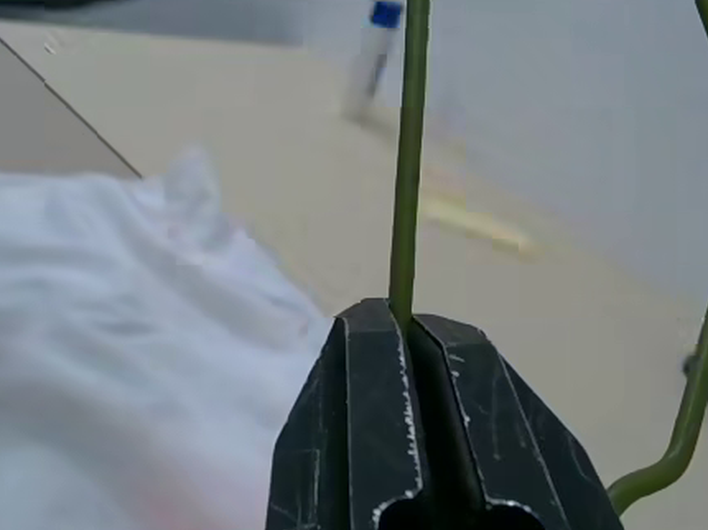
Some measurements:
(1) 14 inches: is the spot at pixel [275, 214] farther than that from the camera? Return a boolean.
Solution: true
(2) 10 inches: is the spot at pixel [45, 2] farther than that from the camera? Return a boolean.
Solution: false
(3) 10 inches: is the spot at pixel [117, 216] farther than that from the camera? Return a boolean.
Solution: true
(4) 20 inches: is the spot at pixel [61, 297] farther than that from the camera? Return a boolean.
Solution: false
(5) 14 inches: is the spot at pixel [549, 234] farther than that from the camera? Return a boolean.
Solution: true
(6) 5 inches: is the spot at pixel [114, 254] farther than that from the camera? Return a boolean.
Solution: true
